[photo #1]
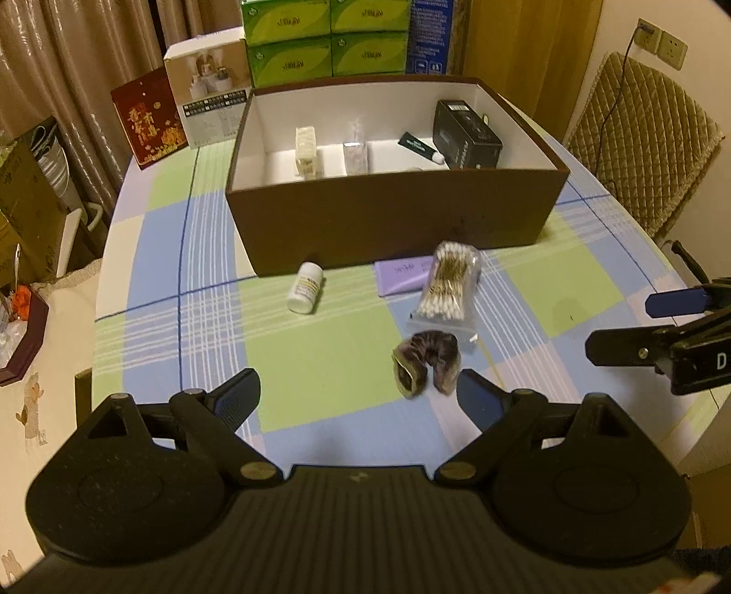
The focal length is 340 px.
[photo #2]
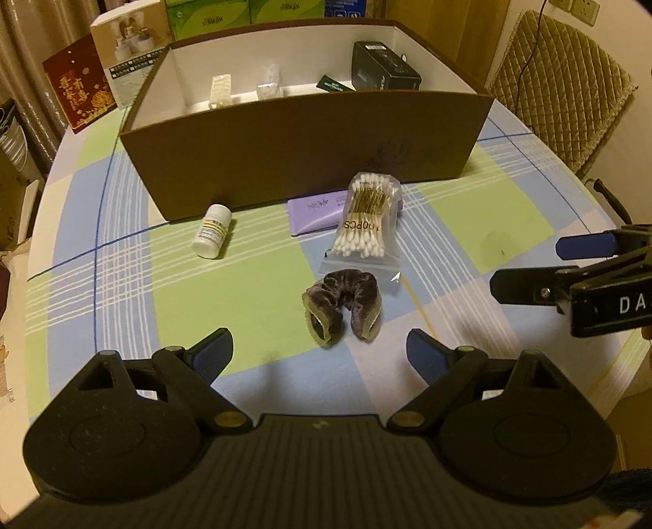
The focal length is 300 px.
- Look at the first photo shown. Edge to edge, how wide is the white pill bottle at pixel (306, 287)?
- 30 mm
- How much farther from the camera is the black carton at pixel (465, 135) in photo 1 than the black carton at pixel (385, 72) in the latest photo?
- 73 mm
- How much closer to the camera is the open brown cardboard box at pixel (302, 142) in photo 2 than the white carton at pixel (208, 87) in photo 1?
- 191 mm
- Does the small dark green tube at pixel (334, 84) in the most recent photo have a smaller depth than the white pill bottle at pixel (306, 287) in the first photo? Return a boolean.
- False
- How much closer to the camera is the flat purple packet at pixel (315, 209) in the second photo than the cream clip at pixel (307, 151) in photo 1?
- 128 mm
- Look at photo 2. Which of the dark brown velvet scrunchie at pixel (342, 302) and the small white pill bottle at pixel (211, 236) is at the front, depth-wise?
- The dark brown velvet scrunchie
